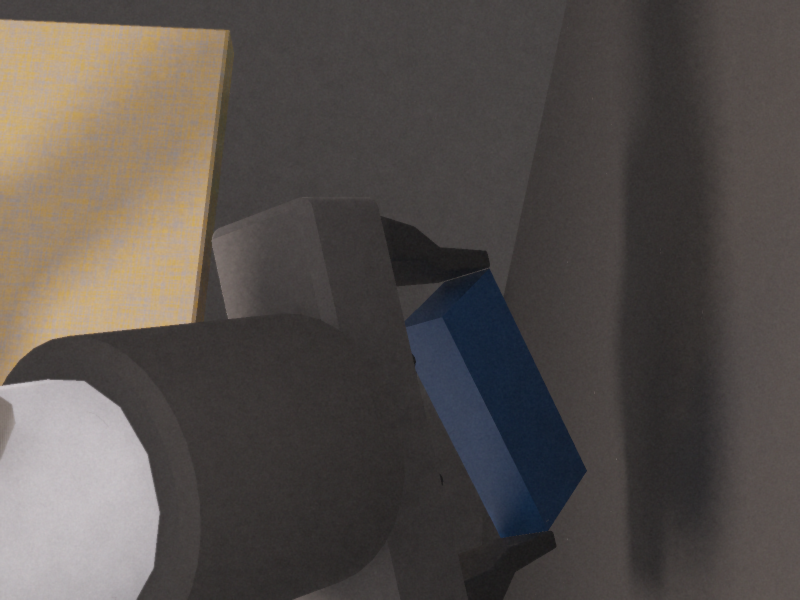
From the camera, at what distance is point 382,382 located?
32.5 centimetres

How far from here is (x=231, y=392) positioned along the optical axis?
286 mm

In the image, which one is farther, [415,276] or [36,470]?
[415,276]

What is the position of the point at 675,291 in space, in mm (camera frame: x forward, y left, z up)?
(407, -85, 3)

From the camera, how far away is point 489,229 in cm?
144.3

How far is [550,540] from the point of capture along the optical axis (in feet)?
1.34

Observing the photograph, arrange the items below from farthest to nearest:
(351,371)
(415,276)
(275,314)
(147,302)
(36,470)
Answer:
(147,302)
(415,276)
(275,314)
(351,371)
(36,470)

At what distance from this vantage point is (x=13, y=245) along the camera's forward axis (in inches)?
28.87

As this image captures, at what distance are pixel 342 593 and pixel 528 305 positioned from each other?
0.59m

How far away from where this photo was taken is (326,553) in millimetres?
307

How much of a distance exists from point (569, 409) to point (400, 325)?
31.2cm

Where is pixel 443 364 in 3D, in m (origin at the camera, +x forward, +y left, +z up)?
(0.403, -0.013, -0.020)

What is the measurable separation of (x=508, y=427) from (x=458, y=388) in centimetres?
2.1

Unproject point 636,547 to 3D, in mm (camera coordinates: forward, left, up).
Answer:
(453, -81, -85)

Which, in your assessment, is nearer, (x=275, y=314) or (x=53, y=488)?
(x=53, y=488)

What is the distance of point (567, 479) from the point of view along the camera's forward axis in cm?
43.0

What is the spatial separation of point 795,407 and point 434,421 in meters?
1.09

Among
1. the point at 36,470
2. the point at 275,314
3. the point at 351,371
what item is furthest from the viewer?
the point at 275,314

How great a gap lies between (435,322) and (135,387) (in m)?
0.14

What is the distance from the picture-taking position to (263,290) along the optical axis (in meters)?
0.35

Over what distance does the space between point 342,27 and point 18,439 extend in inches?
52.57

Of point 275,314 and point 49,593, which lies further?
point 275,314

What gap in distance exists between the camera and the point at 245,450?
0.28 m
